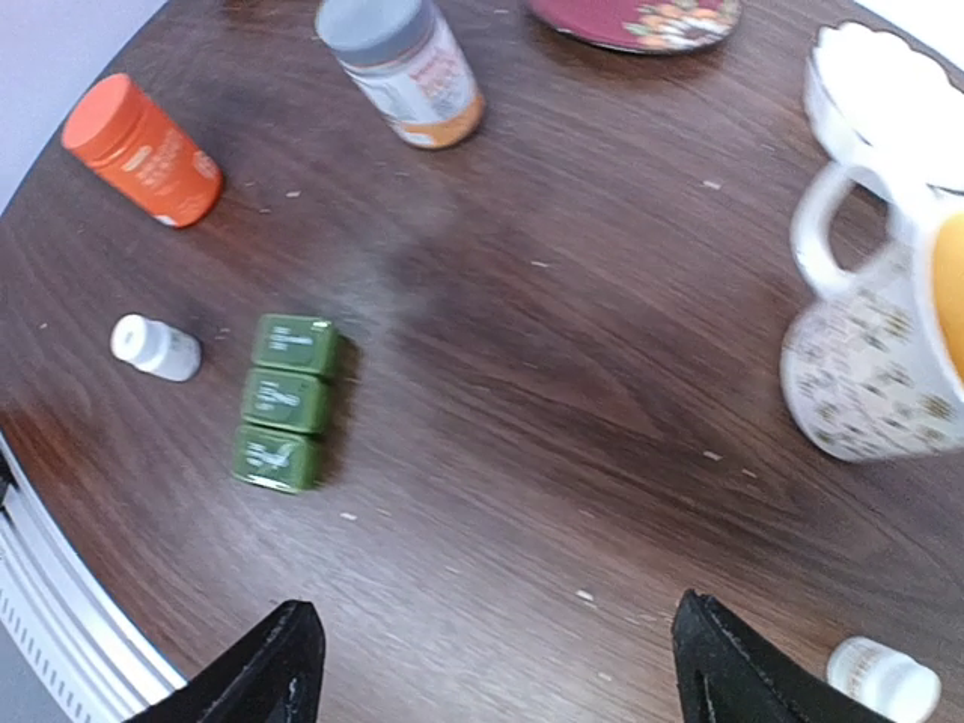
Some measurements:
gripper too close to the cream mug. which way should it move sideways, left or right? Answer: Left.
Relative to the red plate at (637, 26), where is the green pill box at (292, 342) along the camera's left/right, up/down and forward/back axes? Give it in mm. Answer: Left: 199 millimetres / down: 220 millimetres / back: 49 millimetres.
Does pushing the gripper 40 millimetres ahead make its fingertips undershoot the cream mug? (yes/no) Answer: Yes.
which way does the cream mug move in the image to get to the red plate at (637, 26), up or down? Answer: Up.
